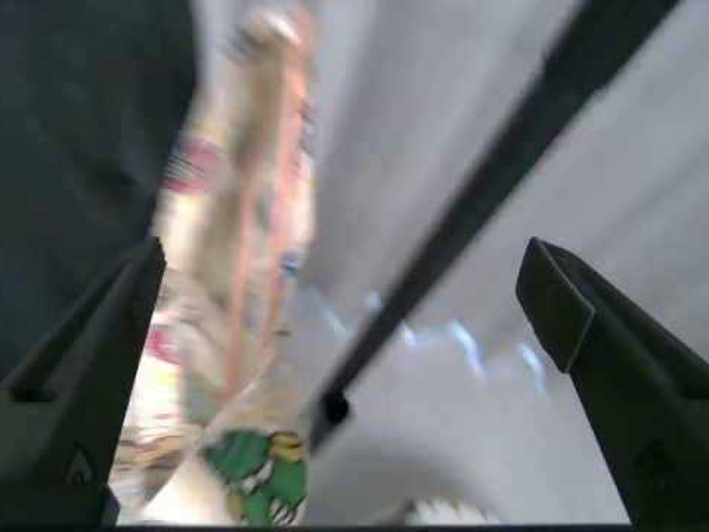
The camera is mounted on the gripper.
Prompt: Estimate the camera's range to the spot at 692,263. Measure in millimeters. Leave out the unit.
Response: 1009

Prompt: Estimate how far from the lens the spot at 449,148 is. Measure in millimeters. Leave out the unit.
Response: 872

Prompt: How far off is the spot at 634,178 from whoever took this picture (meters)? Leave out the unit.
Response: 0.872

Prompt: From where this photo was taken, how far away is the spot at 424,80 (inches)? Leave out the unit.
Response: 30.3

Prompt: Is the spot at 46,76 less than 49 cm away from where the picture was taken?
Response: Yes

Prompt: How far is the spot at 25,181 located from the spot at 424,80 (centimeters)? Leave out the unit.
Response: 61.7

